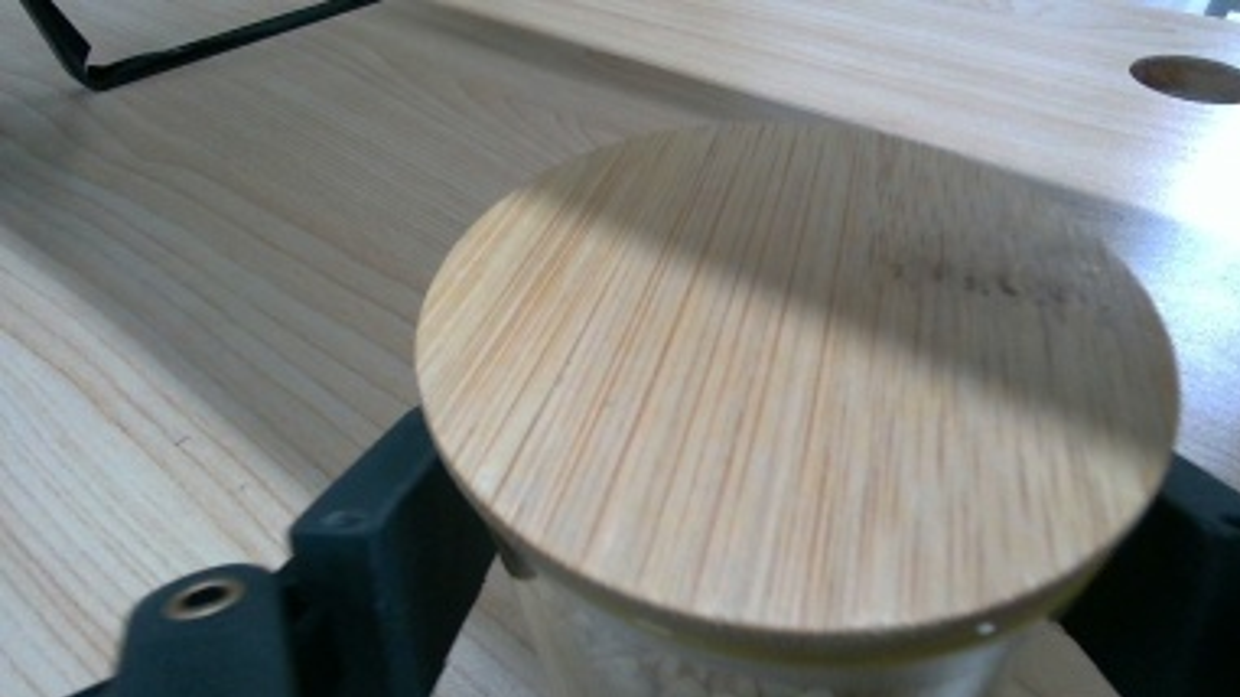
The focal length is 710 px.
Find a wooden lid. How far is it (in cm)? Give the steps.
Pixel: (799, 376)
Edges: (421, 385), (1176, 385)
Apparent size = 1176 - 421 = 755 px
Actual size ≈ 5.8 cm
Distance = focal length × actual size / apparent size = 710 × 5.8 / 755 = 5.5 cm
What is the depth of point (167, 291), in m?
0.20
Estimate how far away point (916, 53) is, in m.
0.31
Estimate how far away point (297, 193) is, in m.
0.24
